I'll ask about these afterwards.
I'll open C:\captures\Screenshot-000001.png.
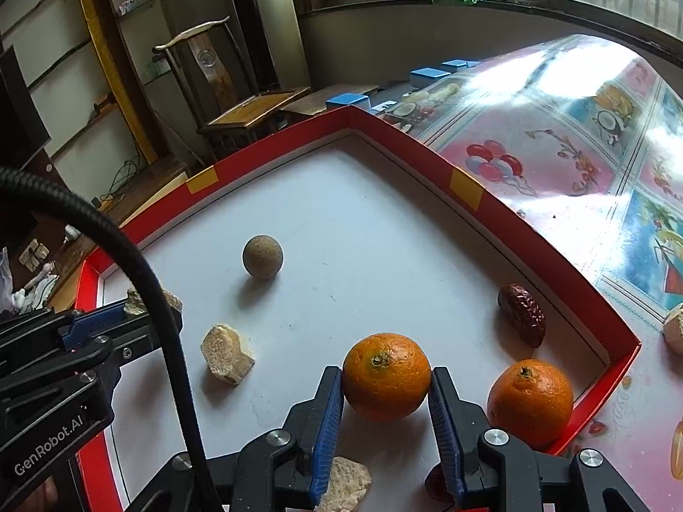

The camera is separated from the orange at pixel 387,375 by 10.7 cm.
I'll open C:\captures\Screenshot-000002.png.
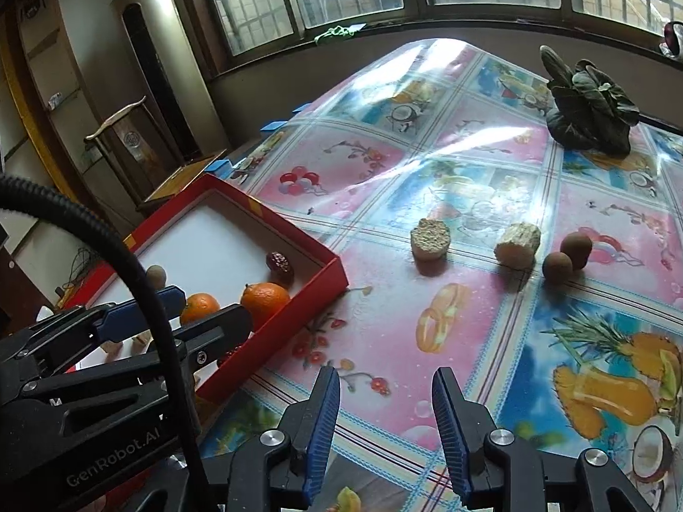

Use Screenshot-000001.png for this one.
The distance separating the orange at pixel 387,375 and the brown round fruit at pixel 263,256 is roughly 9.2 cm.
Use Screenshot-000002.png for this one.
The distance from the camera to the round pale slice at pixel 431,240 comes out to 22.0 cm.
